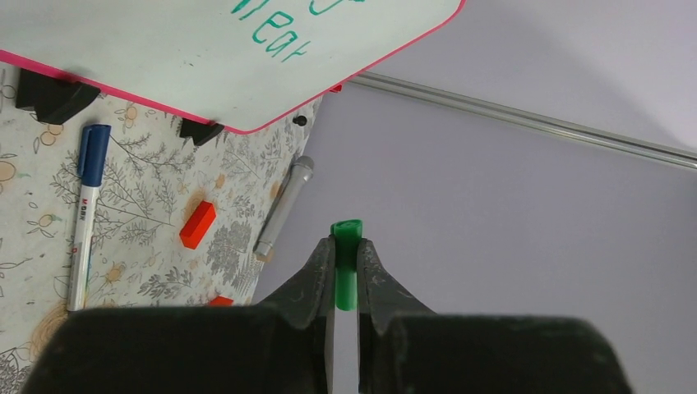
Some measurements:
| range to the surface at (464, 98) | 86.6 centimetres |
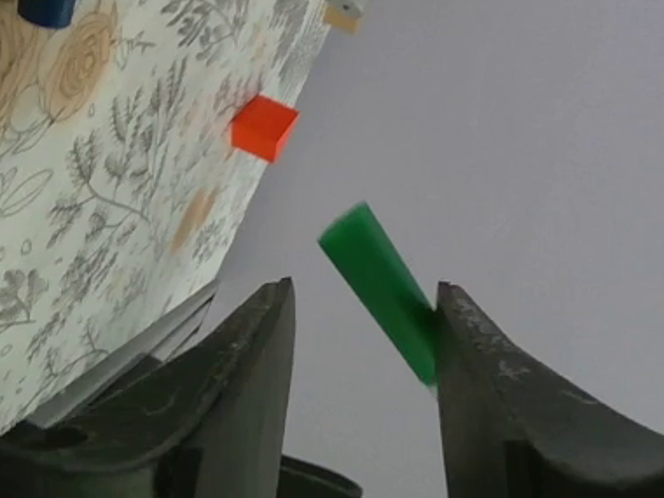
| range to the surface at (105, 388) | 33.1 centimetres |
